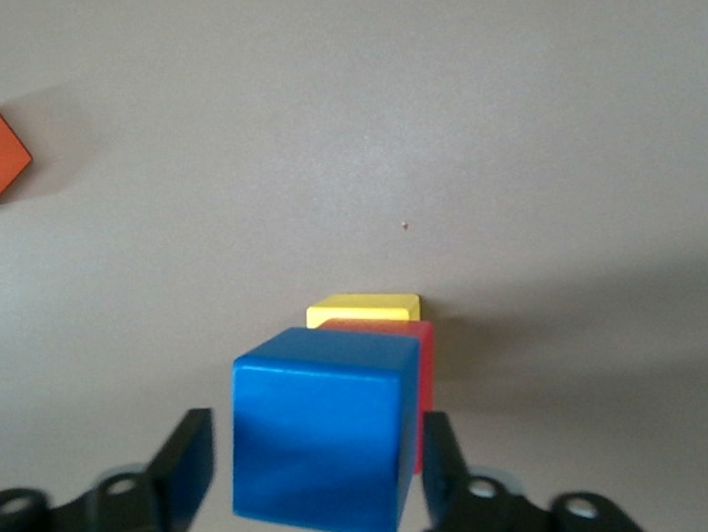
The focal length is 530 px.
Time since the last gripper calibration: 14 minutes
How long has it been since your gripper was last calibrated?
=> 14 minutes
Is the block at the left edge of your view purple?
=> No, the block at the left edge is orange.
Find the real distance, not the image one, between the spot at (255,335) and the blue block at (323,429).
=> around 7.0in
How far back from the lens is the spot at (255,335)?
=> around 12.3in
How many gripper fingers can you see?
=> You can see two gripper fingers.
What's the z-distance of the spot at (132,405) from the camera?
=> around 13.3in
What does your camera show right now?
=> Your black gripper fingers are on either side of a blue block, with red and yellow blocks behind it and part of an orange block at the left edge of a plain grey surface.
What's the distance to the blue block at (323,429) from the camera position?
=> around 5.7in
